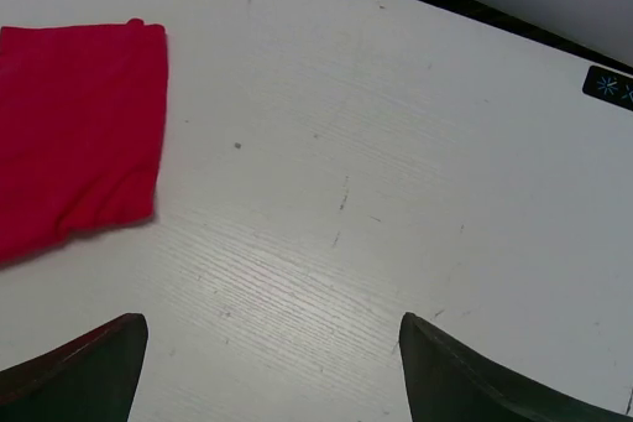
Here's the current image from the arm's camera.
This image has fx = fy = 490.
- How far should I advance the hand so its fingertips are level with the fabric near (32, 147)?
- It's 28.4 centimetres.
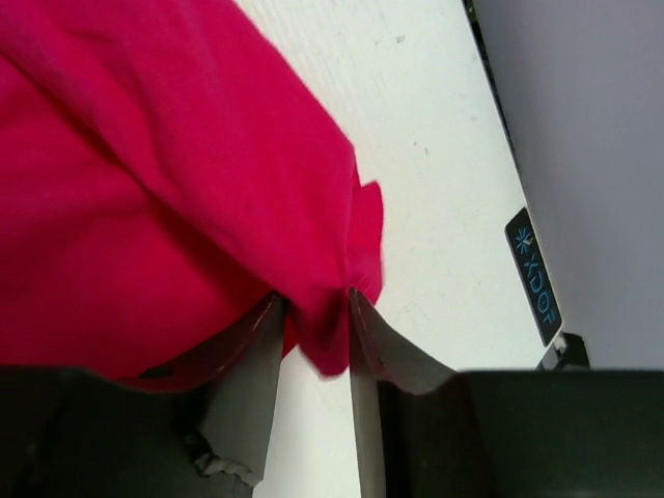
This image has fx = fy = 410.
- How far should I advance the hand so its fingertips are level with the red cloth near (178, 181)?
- It's 2.2 centimetres.
